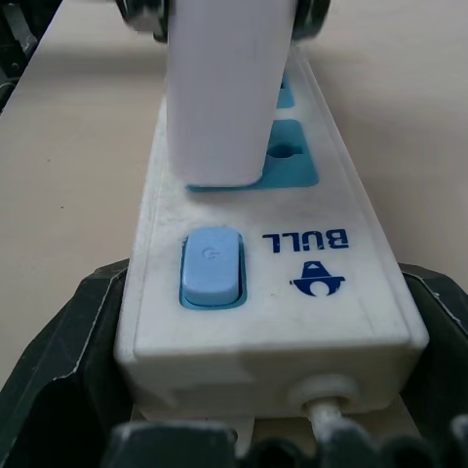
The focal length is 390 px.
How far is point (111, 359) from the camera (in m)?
0.07
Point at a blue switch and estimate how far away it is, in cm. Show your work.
Position in the image: (210, 275)
Endpoints: (182, 267), (240, 267)
Apparent size = 240 - 182 = 58 px
True size ≈ 1.1 cm
Depth = focal length × true size / apparent size = 390 × 1.1 / 58 = 7.4 cm
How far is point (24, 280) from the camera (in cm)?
11.5
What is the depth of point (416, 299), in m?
0.07
